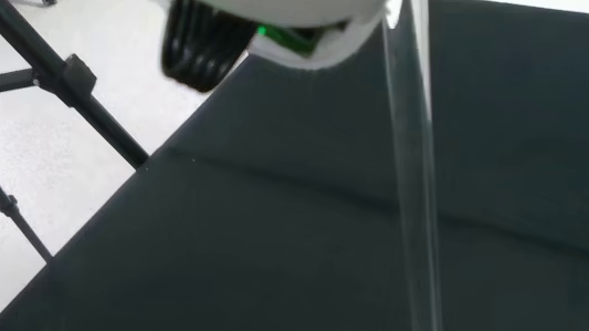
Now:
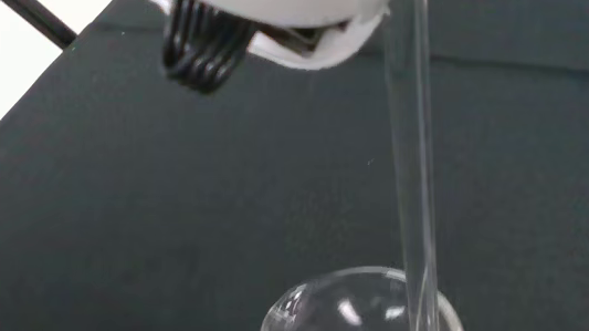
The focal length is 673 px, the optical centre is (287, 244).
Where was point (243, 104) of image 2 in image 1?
[306, 244]
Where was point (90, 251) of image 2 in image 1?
out of view
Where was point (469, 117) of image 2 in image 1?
[509, 286]
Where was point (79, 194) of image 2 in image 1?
[155, 312]
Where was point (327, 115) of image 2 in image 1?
[383, 266]
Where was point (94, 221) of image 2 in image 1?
out of view
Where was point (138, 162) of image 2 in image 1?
[210, 287]
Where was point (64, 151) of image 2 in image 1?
[140, 268]
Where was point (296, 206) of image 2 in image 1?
out of view
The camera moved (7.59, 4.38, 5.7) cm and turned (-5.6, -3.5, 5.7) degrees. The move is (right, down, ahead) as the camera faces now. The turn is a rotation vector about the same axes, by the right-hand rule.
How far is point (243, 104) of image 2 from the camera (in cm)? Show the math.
Same point in image 1: (306, 244)
Lens distortion: small
Without the rotation = (306, 244) rotated by (5.6, 3.5, -5.7) degrees = (344, 174)
Parallax in x = 344 - 243 = 101 px
Pixels from centre = 344 - 287 = 57 px
Depth = (focal length * move right - pixels from centre * move ahead) / parallax = (673 * 7.59 - 57 * 5.7) / 101 = (5108.07 - 324.9) / 101 = 4783.17 / 101 = 47.4 cm
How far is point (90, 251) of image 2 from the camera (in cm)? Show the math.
Same point in image 1: out of view, so can't triangulate
Estimated depth ≈ 42.5 cm
